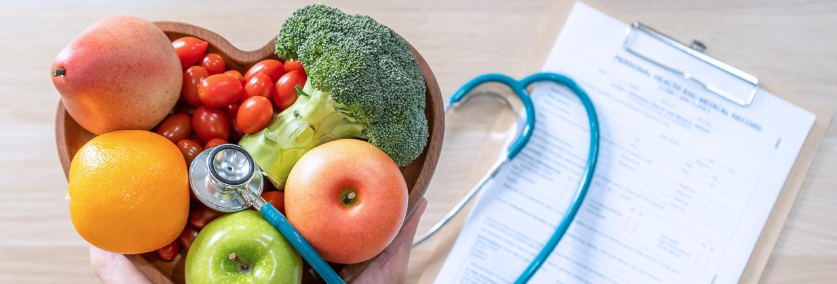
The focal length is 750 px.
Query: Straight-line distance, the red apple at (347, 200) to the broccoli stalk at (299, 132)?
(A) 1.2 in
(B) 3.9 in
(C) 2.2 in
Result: C
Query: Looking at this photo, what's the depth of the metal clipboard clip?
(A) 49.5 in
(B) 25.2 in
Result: B
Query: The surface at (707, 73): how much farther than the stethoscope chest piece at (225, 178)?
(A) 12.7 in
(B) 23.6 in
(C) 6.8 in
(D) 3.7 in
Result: C
